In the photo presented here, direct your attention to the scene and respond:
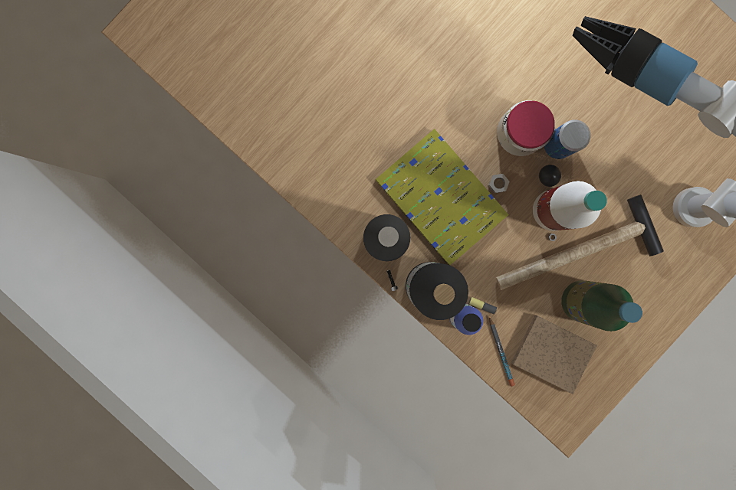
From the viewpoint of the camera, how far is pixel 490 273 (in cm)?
159.2

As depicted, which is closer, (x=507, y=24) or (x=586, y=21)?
(x=586, y=21)

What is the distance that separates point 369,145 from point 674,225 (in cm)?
57.4

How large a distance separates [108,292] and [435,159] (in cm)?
61.0

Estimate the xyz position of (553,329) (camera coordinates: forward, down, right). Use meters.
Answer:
(1.567, 0.152, 0.333)

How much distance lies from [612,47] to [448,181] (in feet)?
1.350

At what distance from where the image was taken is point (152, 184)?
2.310 meters

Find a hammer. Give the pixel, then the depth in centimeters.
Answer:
(592, 246), 156.7 centimeters

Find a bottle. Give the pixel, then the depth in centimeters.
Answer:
(569,207), 137.3 centimeters

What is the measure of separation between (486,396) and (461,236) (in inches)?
33.62

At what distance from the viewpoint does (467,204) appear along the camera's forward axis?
157.6 cm

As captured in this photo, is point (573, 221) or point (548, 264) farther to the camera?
point (548, 264)

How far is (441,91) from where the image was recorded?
1.595 m

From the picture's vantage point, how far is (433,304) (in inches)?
51.86

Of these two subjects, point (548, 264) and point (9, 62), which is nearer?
point (548, 264)

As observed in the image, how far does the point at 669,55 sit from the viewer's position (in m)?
1.228

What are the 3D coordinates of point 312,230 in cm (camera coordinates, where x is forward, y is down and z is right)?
(231.0, -4.0, -14.7)

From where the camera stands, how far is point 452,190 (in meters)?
1.576

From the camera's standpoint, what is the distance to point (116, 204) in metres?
2.124
